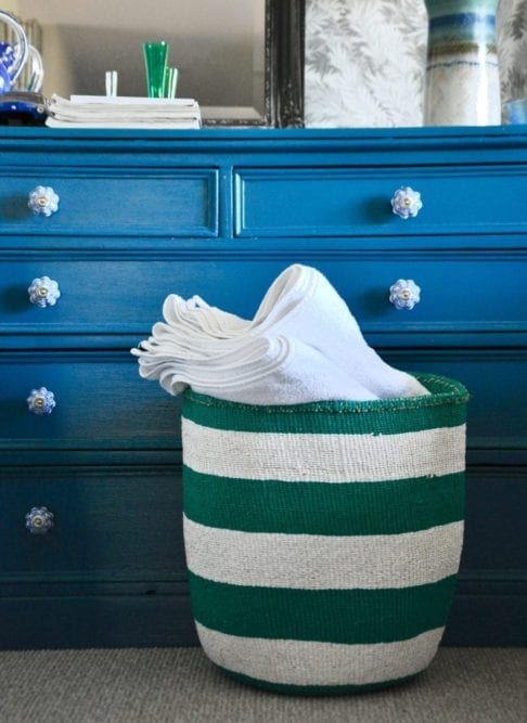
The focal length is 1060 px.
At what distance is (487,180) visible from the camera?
1.69 m

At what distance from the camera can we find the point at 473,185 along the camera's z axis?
66.6 inches

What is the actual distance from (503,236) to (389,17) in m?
0.75

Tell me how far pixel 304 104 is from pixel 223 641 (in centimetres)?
115

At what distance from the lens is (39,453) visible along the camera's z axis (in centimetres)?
172

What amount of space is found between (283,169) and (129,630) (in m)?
0.79

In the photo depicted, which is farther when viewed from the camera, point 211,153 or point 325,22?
point 325,22

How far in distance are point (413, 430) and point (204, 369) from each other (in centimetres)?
30

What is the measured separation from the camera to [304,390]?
1386 millimetres

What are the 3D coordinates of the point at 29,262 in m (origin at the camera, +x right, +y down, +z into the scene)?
(-0.38, -0.16, 1.71)

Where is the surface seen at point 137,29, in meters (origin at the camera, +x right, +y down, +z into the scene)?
(-0.26, -0.67, 2.15)

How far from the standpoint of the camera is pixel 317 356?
1372 millimetres

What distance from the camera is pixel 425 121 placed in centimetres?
188

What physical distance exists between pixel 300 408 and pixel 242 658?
38cm

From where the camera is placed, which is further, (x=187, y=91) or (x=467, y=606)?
(x=187, y=91)

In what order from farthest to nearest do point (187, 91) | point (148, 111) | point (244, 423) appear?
point (187, 91) → point (148, 111) → point (244, 423)

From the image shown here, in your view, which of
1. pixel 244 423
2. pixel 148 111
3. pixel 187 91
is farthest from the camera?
pixel 187 91

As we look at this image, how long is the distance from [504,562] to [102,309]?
77 centimetres

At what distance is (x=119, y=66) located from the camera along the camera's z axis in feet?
7.01

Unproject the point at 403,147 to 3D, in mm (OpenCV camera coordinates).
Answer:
(222, -338, 1681)

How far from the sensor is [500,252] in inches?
66.7

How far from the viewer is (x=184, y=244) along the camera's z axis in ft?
5.56

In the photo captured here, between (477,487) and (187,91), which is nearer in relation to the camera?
(477,487)
